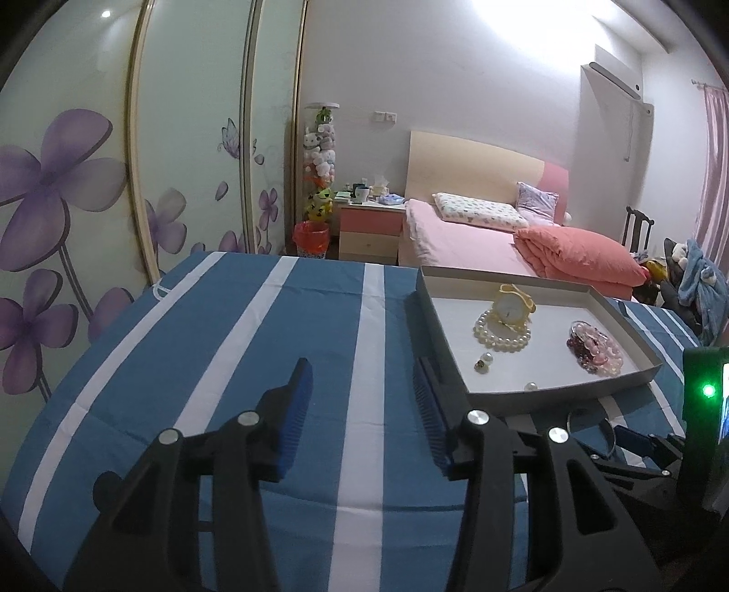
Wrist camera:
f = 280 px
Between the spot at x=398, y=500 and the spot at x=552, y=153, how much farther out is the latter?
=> Roughly 1.65 m
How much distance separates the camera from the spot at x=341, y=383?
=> Roughly 0.22 m
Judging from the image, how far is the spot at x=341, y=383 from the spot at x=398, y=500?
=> Roughly 0.11 m
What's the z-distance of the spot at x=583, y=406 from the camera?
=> Roughly 0.20 m
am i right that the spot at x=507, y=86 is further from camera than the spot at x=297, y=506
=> Yes
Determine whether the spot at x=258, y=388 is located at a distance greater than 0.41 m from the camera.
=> No
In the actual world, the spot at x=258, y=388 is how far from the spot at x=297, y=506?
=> Roughly 0.10 m
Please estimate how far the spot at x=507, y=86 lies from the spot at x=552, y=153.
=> Roughly 0.71 m
